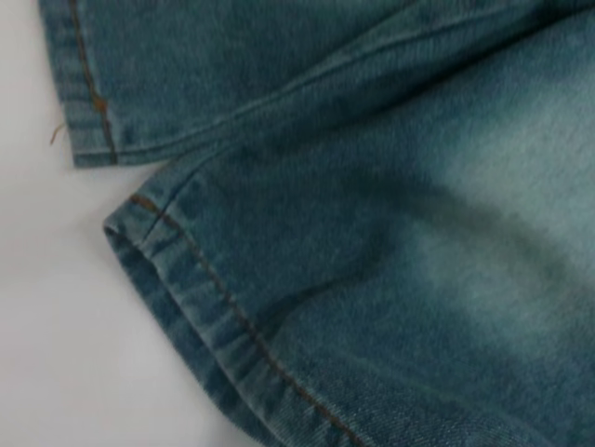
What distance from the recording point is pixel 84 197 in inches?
8.79

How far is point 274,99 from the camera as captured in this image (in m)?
0.21

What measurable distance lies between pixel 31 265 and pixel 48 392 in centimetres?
4.9

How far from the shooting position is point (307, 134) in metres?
0.21

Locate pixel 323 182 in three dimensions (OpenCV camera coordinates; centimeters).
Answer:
(1.2, -1.7, 21.5)

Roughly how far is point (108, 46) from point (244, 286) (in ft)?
0.36

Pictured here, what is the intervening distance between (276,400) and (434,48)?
0.14 meters

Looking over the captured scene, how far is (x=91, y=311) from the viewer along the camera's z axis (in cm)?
21.9

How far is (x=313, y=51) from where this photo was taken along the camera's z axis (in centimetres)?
22.5

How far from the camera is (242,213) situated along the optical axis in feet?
0.72

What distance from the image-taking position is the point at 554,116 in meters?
0.21

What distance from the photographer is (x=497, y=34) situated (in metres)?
0.20

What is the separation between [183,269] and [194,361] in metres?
0.04

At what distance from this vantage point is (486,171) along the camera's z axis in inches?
8.31

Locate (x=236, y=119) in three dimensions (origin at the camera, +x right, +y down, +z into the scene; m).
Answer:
(-0.020, -0.040, 0.213)

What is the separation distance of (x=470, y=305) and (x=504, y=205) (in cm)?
4.0

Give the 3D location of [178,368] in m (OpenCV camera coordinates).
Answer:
(-0.043, 0.054, 0.217)

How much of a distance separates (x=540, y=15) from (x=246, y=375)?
6.67 inches
